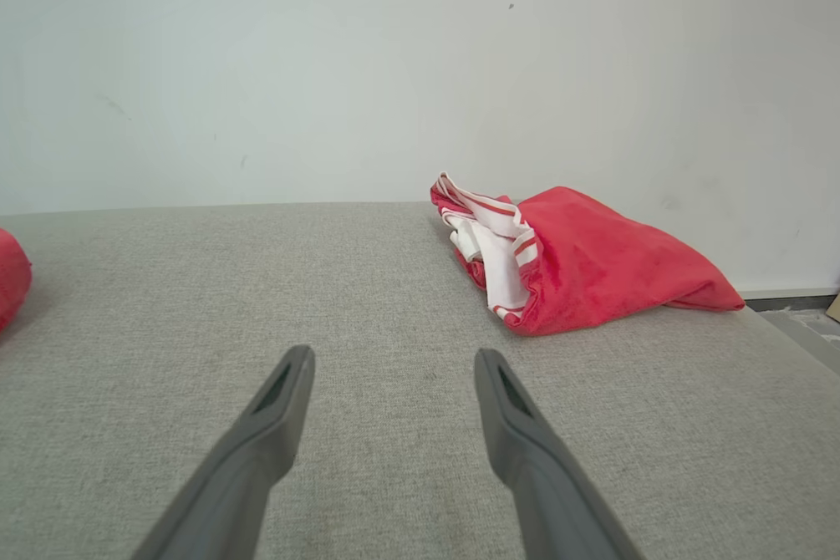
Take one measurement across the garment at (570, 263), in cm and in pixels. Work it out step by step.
Actual span ≈ 19.3 cm
Edges: (455, 250), (729, 283)
Span in the image = √((729 − 455)² + (283 − 250)²) = 276 px
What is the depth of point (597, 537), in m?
0.061
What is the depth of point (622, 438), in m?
0.197
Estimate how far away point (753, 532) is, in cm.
16.6
